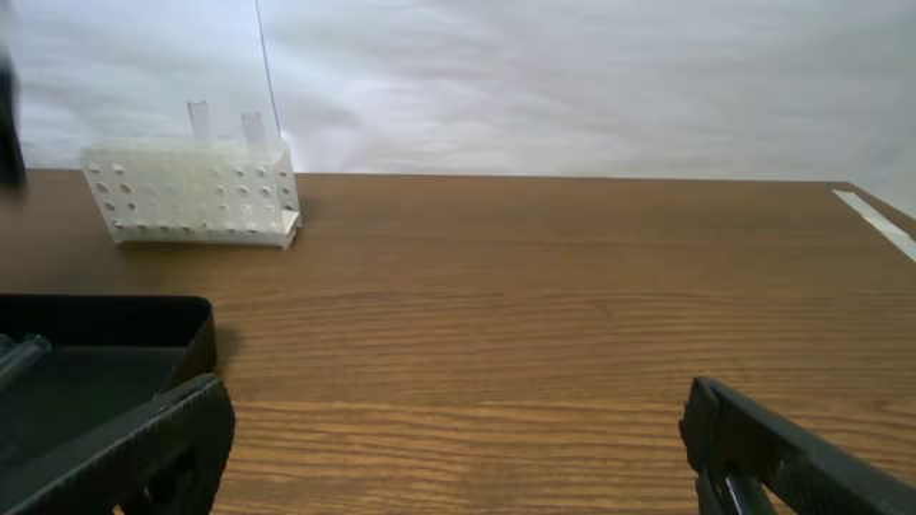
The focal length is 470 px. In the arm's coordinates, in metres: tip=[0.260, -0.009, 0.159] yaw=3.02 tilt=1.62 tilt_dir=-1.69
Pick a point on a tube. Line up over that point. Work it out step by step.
Tube: at (17, 351)
Going straight down, the gripper lands: below the picture
Gap right in the picture ≈ -0.312 m
Gap up in the picture ≈ 0.151 m
Picture right, in the arm's axes = (cos(yaw), sin(yaw)) = (cos(3.02), sin(3.02)) = (-0.993, 0.121)
Picture up, in the arm's axes = (-sin(yaw), cos(yaw)) = (-0.121, -0.993)
Move = gap right · picture right + gap up · picture up = -0.312 · (-0.993, 0.121) + 0.151 · (-0.121, -0.993) = (0.292, -0.188) m
Goal = tip + move = (0.260, -0.009) + (0.292, -0.188) = (0.552, -0.197) m
Distance to move = √(0.292² + (-0.188)²) = 0.347 m
Lined up to begin with (within 0.02 m)? 0.347 ≥ 0.02, so no
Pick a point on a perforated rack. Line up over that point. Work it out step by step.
Perforated rack: at (193, 193)
Going straight down, the gripper lands: below the picture
Gap right in the picture ≈ -0.269 m
Gap up in the picture ≈ 0.321 m
Picture right, in the arm's axes = (cos(yaw), sin(yaw)) = (cos(3.02), sin(3.02)) = (-0.993, 0.121)
Picture up, in the arm's axes = (-sin(yaw), cos(yaw)) = (-0.121, -0.993)
Move = gap right · picture right + gap up · picture up = -0.269 · (-0.993, 0.121) + 0.321 · (-0.121, -0.993) = (0.228, -0.351) m
Goal = tip + move = (0.260, -0.009) + (0.228, -0.351) = (0.488, -0.360) m
Distance to move = √(0.228² + (-0.351)²) = 0.419 m
Lined up to begin with (within 0.02 m)? 0.419 ≥ 0.02, so no
